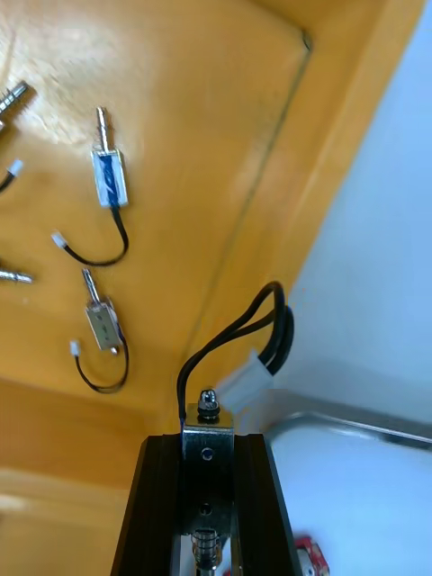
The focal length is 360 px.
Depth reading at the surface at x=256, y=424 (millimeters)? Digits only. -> 276
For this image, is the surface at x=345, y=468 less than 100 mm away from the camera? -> no
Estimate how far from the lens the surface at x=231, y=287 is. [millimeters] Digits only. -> 218
